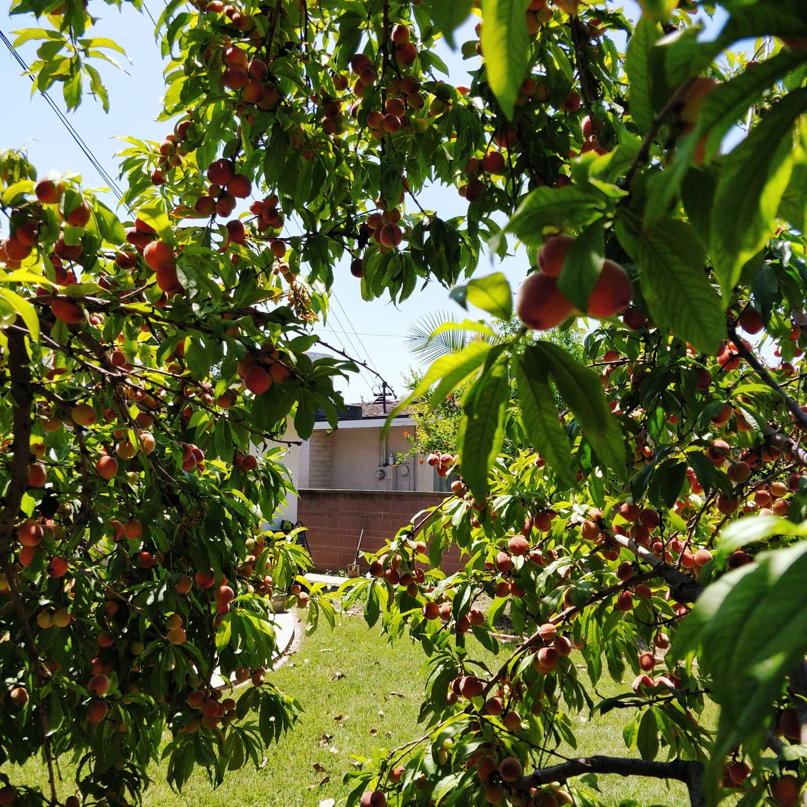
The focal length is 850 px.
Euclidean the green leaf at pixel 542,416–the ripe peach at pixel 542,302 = 3.9 in.
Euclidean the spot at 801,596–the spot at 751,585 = 1.5 in.
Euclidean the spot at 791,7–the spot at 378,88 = 19.7 in.
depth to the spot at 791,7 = 27.2 in.
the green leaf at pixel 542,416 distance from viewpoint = 29.6 in.
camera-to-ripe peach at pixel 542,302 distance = 29.2 in.
